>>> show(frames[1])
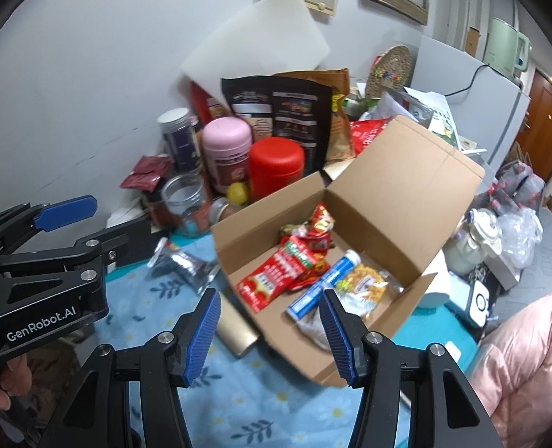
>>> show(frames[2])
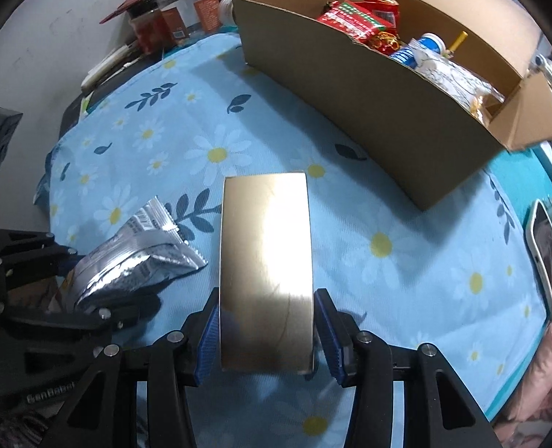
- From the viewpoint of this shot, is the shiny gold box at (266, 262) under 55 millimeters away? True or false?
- False
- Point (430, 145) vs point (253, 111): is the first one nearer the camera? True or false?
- True
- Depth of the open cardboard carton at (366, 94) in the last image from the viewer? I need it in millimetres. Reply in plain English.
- 106 millimeters from the camera.
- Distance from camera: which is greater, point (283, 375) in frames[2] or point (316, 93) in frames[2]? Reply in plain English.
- Farther: point (316, 93) in frames[2]
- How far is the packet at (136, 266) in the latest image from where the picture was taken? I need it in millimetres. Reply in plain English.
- Its depth is about 99 millimeters.
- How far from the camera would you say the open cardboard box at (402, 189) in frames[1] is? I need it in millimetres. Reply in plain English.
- Roughly 343 millimeters.
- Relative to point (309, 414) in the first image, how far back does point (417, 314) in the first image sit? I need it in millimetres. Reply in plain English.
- It's 96 millimeters farther away.
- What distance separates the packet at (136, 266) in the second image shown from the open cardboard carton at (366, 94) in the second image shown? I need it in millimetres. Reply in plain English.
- Around 158 millimeters, point to point.
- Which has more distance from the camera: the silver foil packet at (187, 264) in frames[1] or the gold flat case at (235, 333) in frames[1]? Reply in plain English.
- The silver foil packet is farther.
